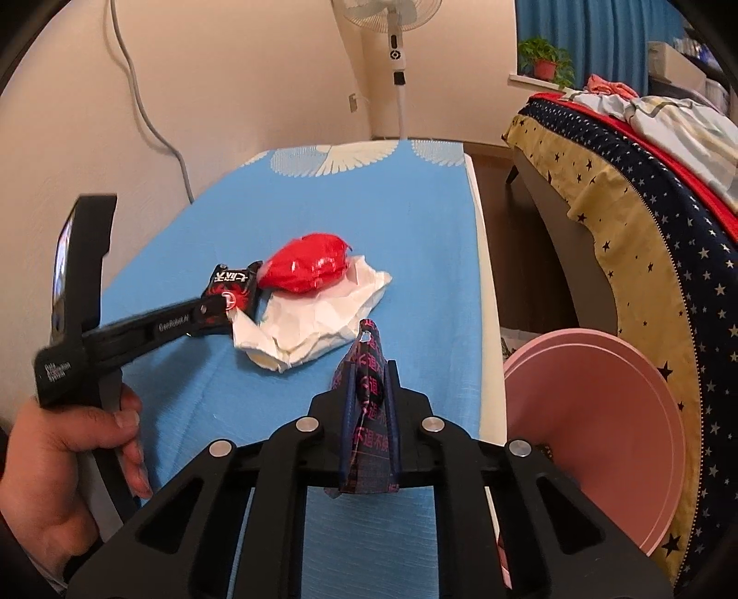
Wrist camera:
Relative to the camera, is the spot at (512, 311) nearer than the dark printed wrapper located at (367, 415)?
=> No.
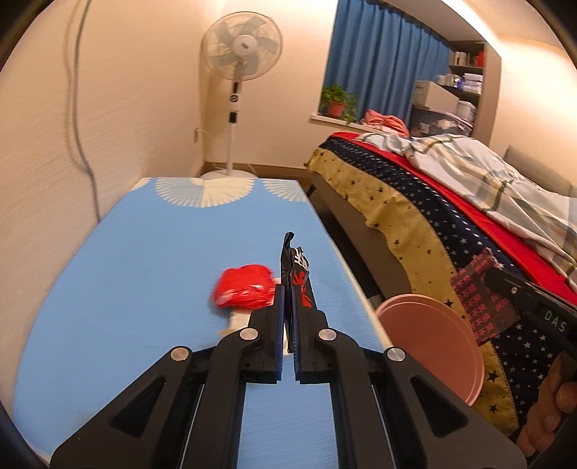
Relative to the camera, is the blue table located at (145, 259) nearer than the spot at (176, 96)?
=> Yes.
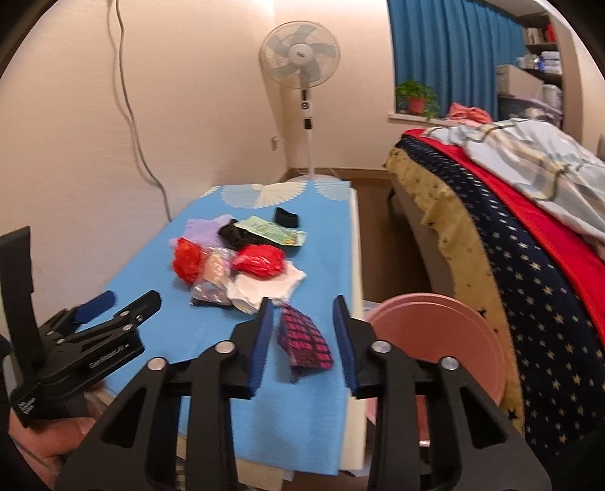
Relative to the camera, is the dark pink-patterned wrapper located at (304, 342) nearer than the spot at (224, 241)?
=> Yes.
